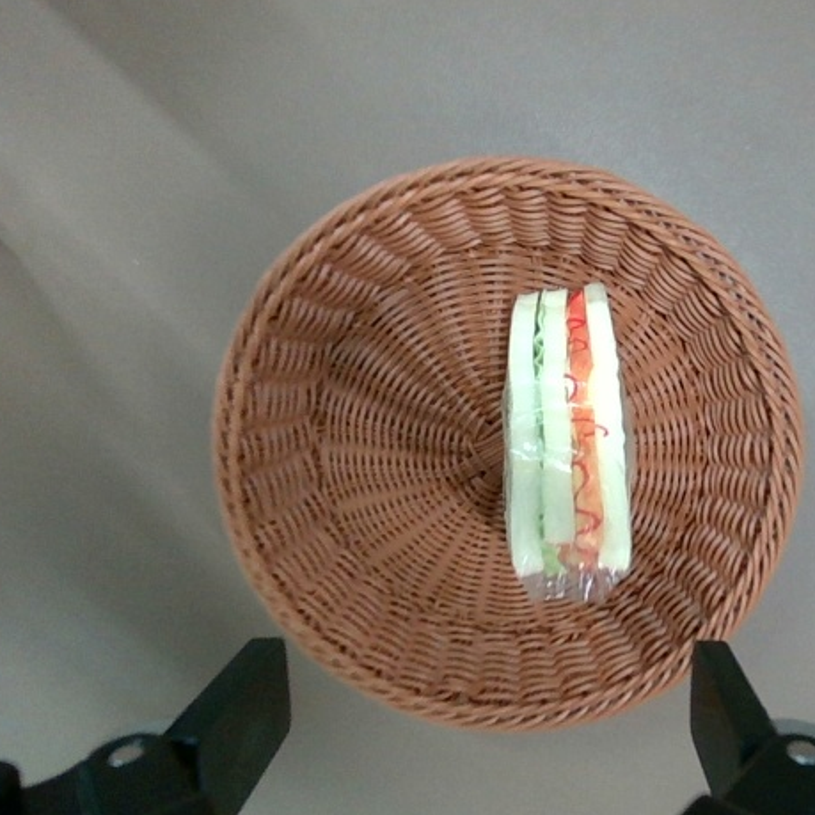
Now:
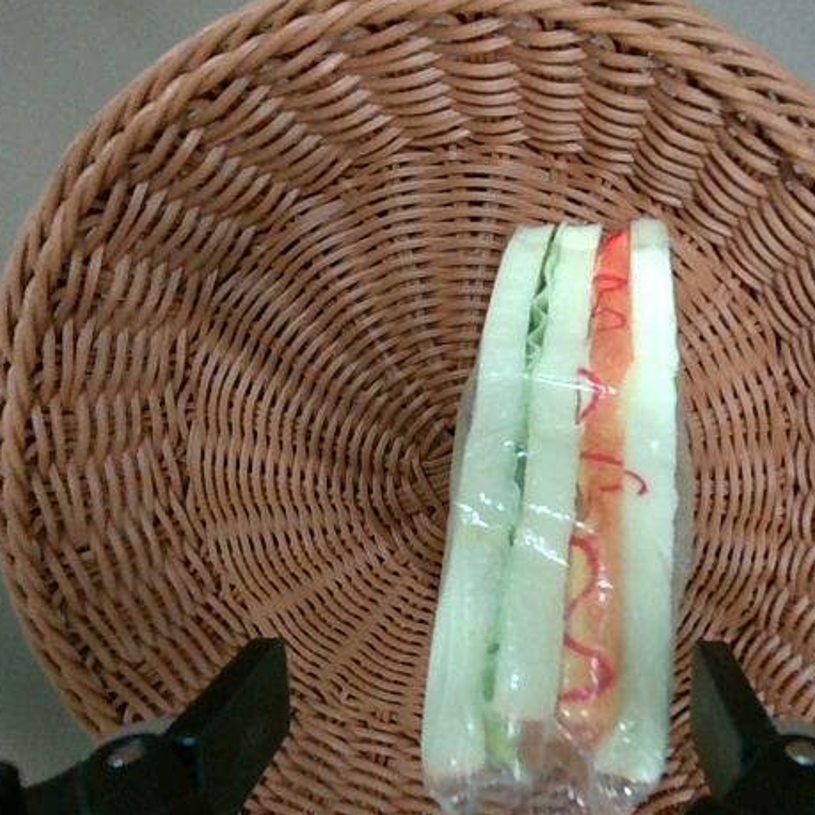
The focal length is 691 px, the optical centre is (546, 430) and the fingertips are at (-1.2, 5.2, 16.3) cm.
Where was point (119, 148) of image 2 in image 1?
[290, 280]
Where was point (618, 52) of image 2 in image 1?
[565, 198]
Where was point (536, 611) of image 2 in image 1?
[559, 496]
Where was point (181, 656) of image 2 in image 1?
[333, 586]
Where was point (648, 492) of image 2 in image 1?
[609, 434]
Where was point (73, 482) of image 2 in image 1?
[264, 481]
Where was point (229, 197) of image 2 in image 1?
[342, 297]
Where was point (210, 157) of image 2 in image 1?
[334, 277]
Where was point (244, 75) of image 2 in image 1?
[356, 233]
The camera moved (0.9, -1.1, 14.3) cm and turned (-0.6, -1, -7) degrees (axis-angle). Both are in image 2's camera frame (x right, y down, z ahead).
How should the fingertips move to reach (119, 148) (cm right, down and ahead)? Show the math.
Match in image 1: (290, 280)
Lens distortion: small
With the camera's turn undone = (290, 280) rotated by (0.6, 1, 7) degrees = (323, 244)
Parallax in x = 323 - 119 = 204 px
Pixels from centre = 323 - 546 = -223 px
Depth = (focal length × move right - pixels from centre × move ahead) / parallax = (691 × 0.9 - (-223) × 14.3) / 204 = (621.9 - (-3188.9)) / 204 = 3810.8 / 204 = 18.7 cm
Right of the camera ≈ -11.7 cm
Down from the camera ≈ -7.7 cm
Offset = (right, down, depth) - fingertips = (-11.7, -7.7, 18.7) - (-1.2, 5.2, 16.3) = (-10.5, -12.9, 2.4) cm
Between the fingers? no
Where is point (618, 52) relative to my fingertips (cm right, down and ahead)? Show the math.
Match in image 1: (565, 198)
Lens distortion: small
With the camera's turn undone = (565, 198) rotated by (0.6, 1, 7) degrees = (606, 195)
Parallax in y = 195 - 52 = 143 px
Pixels from centre = 195 - 430 = -235 px
Depth = (focal length × move down - pixels from centre × move ahead) / parallax = (691 × (-1.1) - (-235) × 14.3) / 143 = (-760.1 - (-3360.5)) / 143 = 2600.4 / 143 = 18.2 cm
Right of the camera = (x - centre x) × depth / focal length = (618 - 546) × 18.2 / 691 = 1.9 cm
Down from the camera = (y - centre y) × depth / focal length = (52 - 430) × 18.2 / 691 = -10.0 cm
Offset = (right, down, depth) - fingertips = (1.9, -10.0, 18.2) - (-1.2, 5.2, 16.3) = (3.1, -15.2, 1.9) cm
Between the fingers? no
